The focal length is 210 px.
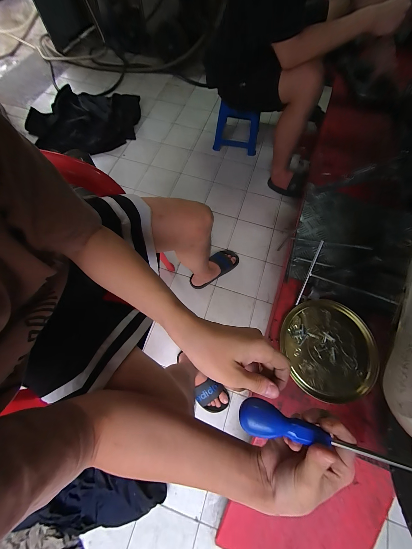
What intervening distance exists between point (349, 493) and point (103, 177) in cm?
109.9

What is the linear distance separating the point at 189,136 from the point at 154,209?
116.5cm

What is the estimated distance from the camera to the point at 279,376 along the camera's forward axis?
0.785 ft

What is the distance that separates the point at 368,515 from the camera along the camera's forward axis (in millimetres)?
591

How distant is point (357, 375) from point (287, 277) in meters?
0.311

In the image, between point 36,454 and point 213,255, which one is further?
point 213,255

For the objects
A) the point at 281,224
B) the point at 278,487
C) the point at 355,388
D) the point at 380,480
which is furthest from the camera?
the point at 281,224

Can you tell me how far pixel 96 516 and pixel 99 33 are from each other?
10.259 ft

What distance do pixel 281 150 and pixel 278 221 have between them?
332 mm

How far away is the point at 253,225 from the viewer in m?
1.097

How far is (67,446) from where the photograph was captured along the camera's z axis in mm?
229

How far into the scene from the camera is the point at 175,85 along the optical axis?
5.031 ft

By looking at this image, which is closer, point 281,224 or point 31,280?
point 31,280

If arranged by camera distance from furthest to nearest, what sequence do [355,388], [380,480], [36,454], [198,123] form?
[198,123]
[380,480]
[355,388]
[36,454]

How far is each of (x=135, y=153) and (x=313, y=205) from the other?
110.5 cm

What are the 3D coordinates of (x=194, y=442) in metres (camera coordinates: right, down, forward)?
(-0.015, 0.219, 0.268)

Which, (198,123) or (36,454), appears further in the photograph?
(198,123)

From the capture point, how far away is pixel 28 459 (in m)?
0.197

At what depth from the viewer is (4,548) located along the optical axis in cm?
62.6

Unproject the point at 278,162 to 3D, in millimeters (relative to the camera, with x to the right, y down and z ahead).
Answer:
(362, -560, 1030)

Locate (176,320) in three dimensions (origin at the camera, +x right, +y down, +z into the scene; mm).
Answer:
(-34, 53, 236)

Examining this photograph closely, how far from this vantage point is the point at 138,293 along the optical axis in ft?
0.885

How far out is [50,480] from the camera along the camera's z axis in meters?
0.206
